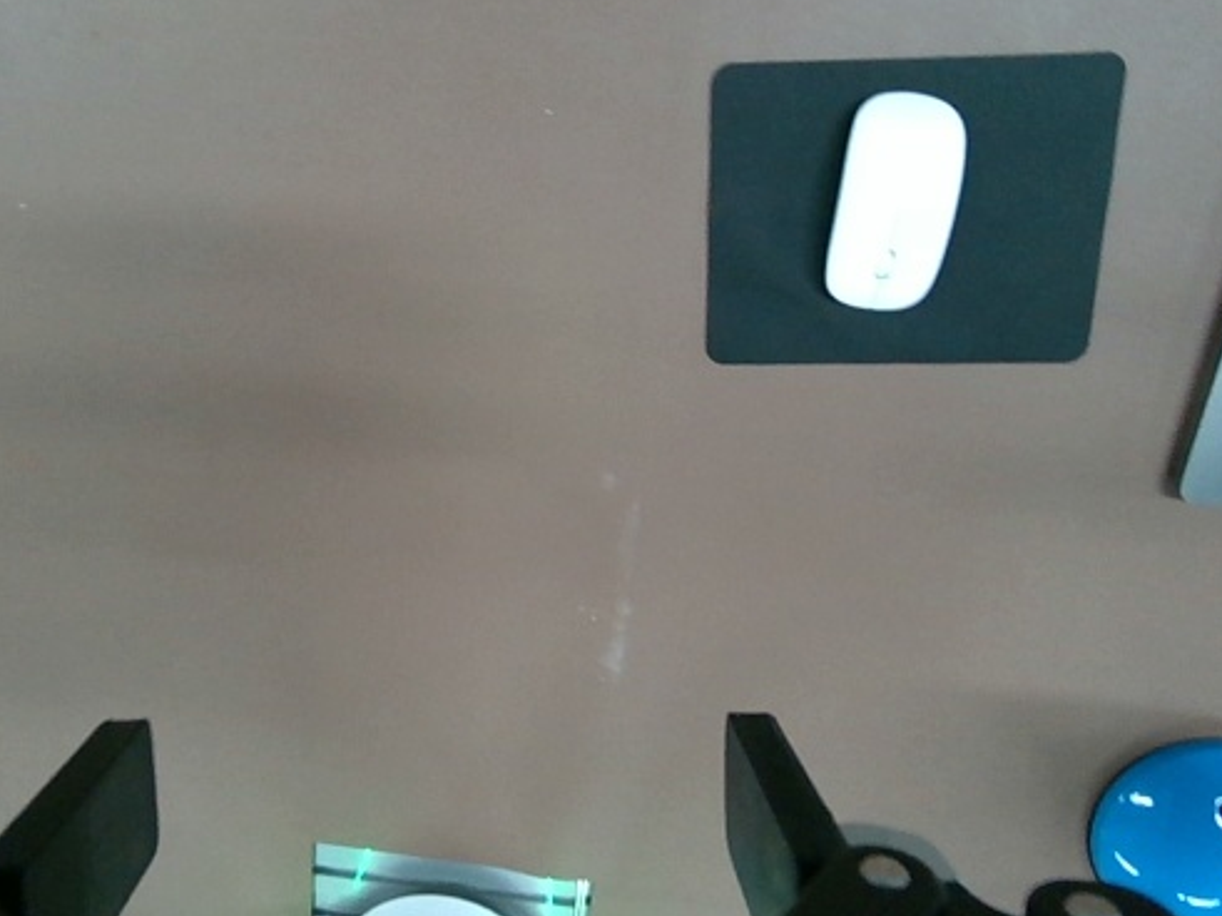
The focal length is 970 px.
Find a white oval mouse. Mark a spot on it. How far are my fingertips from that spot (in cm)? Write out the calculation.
Where the fingertips would meet: pixel (445, 734), depth ≈ 16.4 cm
White oval mouse: pixel (899, 197), depth ≈ 49.4 cm
Ahead = object depth − fingertip depth = 49.4 − 16.4 = 33.0 cm
Right of the fingertips ≈ 21.3 cm
Down from the fingertips ≈ -15.0 cm
Total distance = √(ahead² + right² + down²) = √(33.0² + 21.3² + (-15.0)²) = 42.0 cm
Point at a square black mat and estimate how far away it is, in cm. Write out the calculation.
Position in the image: (1019, 210)
Edge pixels: (709, 211), (1107, 207)
Size in the image = √((1107 − 709)² + (211 − 207)²) = 398 px
Physical size ≈ 20.7 cm
Depth = focal length × physical size / size in the image = 970 × 20.7 / 398 = 50.4 cm
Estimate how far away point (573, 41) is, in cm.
50.5
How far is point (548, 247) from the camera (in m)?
0.536
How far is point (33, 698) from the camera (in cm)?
65.8
